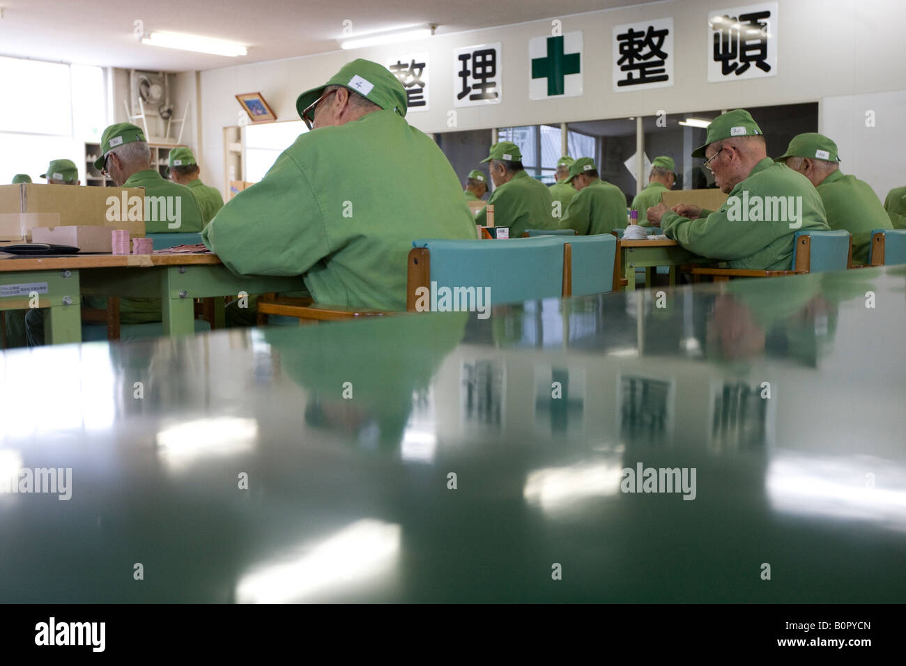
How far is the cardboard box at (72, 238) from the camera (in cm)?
242.0
